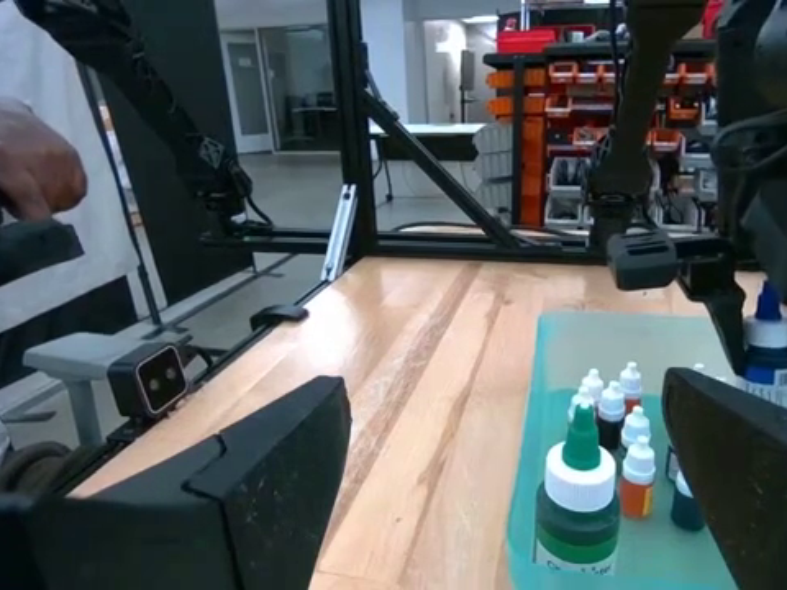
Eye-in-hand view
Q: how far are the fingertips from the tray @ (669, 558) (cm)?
23.1 centimeters

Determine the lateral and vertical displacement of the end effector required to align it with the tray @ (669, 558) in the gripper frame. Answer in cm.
Right: 10.2 centimeters / down: 17.1 centimeters

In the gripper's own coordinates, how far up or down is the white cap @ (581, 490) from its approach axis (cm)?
Down: 9.0 centimeters

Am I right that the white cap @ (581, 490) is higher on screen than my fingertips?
No

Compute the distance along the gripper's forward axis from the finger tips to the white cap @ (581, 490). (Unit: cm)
7.5 centimeters

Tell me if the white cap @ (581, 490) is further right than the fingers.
Yes

